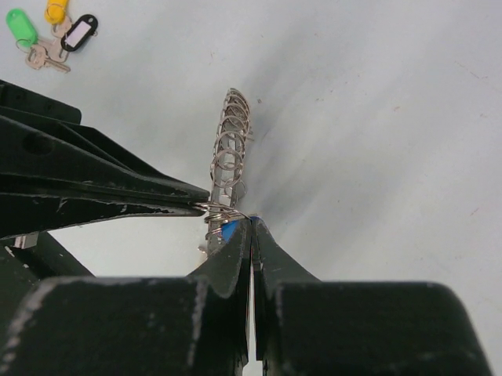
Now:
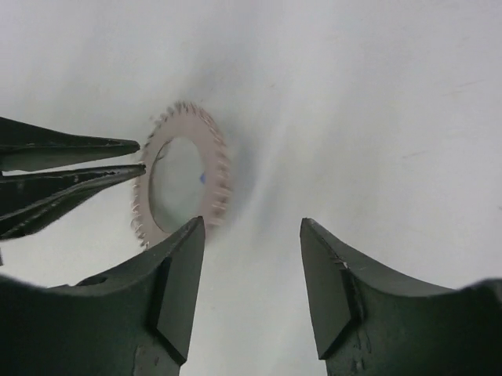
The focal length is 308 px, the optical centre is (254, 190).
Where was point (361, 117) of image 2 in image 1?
[487, 169]
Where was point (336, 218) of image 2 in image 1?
[421, 266]
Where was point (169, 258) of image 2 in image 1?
on the gripper
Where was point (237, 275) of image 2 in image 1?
hidden
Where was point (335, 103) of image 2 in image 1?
[464, 144]
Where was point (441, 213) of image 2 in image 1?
out of view
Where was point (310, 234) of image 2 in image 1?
on the gripper
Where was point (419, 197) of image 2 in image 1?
out of view
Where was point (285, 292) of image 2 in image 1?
hidden
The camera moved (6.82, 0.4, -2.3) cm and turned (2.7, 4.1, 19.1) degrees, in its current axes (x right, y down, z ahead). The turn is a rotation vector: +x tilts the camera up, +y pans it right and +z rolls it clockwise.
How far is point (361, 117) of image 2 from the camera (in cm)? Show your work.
In image 1: (487, 169)
Lens distortion: small
Corrected for the turn = (487, 169) rotated by (-2.7, -4.1, -19.1) degrees = (437, 117)
Shift in x = 437 - 361 = 76 px
Pixels from centre = 437 - 254 = 183 px
Depth = (focal length * move right - pixels from centre * move ahead) / shift = (308 * 6.82 - 183 * (-2.3)) / 76 = (2100.56 - (-420.9)) / 76 = 2521.46 / 76 = 33.2 cm
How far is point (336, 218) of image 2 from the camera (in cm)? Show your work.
In image 1: (421, 266)
Lens distortion: small
Corrected for the turn = (421, 266) rotated by (-2.7, -4.1, -19.1) degrees = (412, 224)
Shift in x = 412 - 336 = 76 px
Pixels from centre = 412 - 254 = 158 px
Depth = (focal length * move right - pixels from centre * move ahead) / shift = (308 * 6.82 - 158 * (-2.3)) / 76 = (2100.56 - (-363.4)) / 76 = 2463.96 / 76 = 32.4 cm
